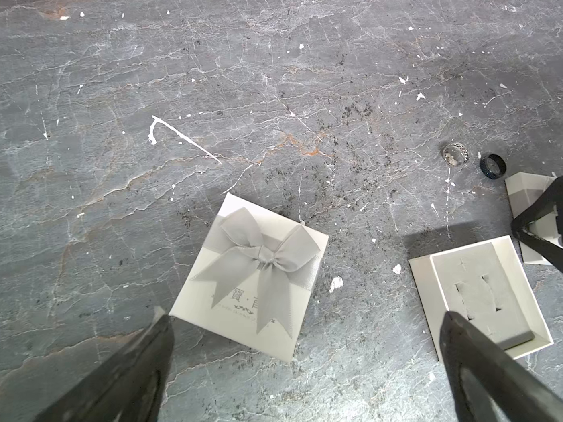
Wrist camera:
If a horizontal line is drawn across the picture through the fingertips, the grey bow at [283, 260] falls above it.
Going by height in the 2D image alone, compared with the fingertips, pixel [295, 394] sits lower.
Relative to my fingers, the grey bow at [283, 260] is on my left.
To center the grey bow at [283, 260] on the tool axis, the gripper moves 0.6 inches to the left and 1.1 inches down.
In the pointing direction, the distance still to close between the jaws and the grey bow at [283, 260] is 2.6 inches.
